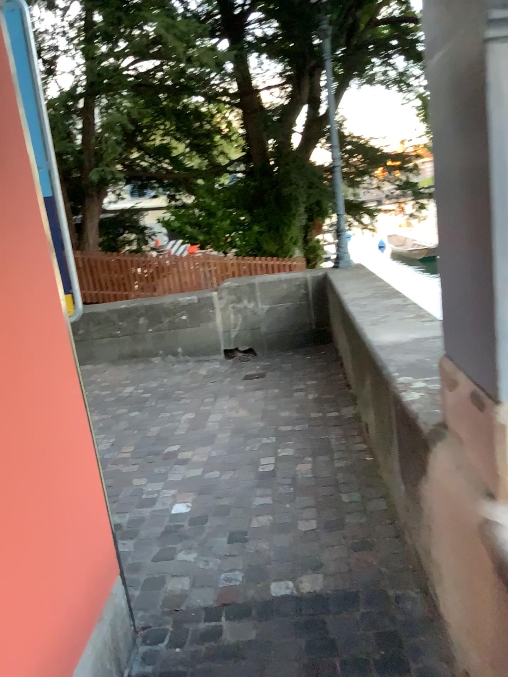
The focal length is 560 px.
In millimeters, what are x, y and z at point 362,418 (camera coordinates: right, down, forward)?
(691, 547, 3543)

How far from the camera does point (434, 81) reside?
57.8 inches

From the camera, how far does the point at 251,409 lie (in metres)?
4.19

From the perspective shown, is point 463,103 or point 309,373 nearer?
point 463,103

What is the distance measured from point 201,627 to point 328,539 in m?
0.66

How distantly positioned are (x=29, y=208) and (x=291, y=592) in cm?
158

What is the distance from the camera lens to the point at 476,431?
1380 mm

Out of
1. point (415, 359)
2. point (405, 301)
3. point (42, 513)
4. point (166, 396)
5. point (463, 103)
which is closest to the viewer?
point (463, 103)

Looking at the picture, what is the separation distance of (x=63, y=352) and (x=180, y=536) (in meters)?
1.28

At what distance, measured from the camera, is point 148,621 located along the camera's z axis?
6.47 ft

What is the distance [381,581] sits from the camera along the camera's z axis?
6.67 feet

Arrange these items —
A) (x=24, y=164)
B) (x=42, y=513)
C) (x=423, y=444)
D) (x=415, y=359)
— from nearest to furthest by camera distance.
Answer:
1. (x=42, y=513)
2. (x=24, y=164)
3. (x=423, y=444)
4. (x=415, y=359)

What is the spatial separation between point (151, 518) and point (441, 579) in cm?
146

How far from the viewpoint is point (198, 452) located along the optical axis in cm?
347

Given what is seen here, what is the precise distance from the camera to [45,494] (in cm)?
136

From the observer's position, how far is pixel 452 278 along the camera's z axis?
4.57 feet

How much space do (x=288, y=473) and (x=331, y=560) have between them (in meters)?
0.84

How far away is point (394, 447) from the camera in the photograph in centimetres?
248

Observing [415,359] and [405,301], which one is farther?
[405,301]

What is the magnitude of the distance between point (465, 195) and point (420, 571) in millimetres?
1346

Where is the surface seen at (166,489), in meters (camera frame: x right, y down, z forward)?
(-0.46, 0.84, 3.00)

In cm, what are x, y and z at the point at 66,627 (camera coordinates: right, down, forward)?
(-47, 74, 140)
